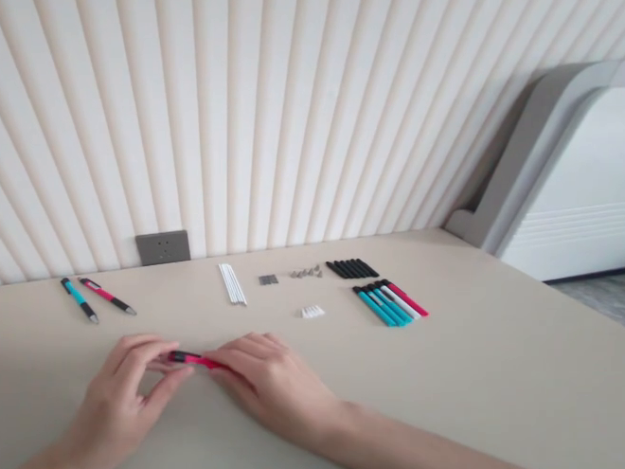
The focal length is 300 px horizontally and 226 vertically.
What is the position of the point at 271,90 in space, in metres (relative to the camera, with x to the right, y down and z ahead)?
(-0.046, -0.249, 0.365)

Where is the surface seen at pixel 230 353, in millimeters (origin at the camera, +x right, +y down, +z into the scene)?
(-87, 164, 336)

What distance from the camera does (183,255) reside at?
521mm

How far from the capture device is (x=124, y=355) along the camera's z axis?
0.856ft

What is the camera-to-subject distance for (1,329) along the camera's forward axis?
0.333 meters

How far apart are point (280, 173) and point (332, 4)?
0.946ft

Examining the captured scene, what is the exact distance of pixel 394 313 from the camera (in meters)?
0.517

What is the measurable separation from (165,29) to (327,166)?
728mm

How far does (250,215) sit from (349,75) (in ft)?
1.030

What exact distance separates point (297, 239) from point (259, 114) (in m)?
0.336

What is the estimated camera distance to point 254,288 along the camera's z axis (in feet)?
1.652

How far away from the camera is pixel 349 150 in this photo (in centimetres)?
50.5

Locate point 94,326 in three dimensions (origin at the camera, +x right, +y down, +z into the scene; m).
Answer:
(-0.289, 0.173, 0.375)

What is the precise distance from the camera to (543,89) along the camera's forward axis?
0.543 metres

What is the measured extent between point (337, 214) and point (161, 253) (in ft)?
1.122

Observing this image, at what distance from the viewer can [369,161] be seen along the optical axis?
54.4 centimetres

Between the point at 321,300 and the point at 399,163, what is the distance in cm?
33.2

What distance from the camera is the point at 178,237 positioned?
19.14 inches
